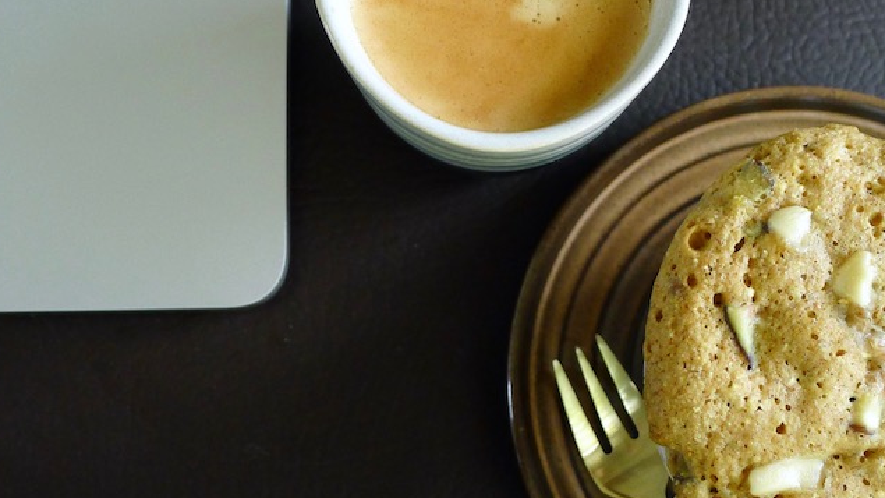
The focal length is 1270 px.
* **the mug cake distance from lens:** 11.9 inches
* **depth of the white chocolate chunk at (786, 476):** 11.8 inches
